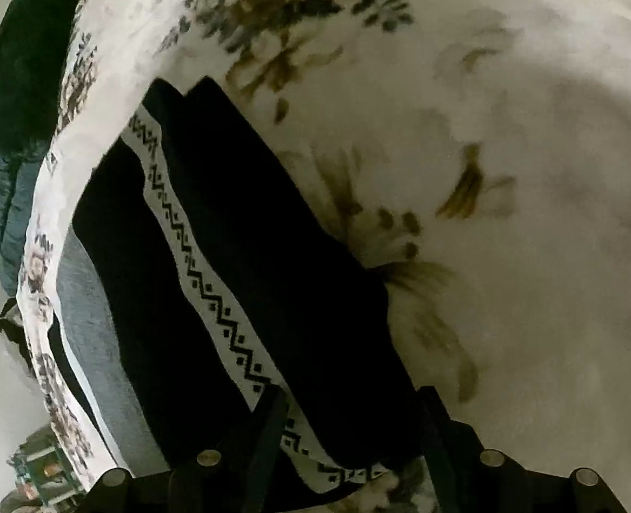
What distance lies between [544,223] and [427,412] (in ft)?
0.241

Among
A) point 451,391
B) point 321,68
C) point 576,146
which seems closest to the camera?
point 576,146

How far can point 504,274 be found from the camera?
3.92 inches

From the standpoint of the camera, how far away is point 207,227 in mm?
138

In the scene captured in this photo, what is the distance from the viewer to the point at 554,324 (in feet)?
0.292

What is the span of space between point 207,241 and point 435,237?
9.1 centimetres

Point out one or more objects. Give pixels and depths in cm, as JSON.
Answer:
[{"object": "blanket", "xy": [567, 212], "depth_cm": 8.7}]

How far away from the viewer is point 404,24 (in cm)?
11.5

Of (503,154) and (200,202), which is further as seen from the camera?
(200,202)

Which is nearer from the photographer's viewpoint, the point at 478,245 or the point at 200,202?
the point at 478,245

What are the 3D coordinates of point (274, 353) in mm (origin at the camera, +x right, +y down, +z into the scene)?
(-16, 37, 124)

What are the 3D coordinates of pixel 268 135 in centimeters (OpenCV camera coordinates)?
(-2.3, -5.8, 15.1)

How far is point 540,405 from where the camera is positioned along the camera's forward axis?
0.089m

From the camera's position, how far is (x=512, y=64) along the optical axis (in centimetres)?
9.3

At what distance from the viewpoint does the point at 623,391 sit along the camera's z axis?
0.234 ft

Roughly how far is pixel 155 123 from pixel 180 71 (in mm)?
63

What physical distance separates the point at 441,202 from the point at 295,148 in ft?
0.224

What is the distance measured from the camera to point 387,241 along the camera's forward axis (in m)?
0.122
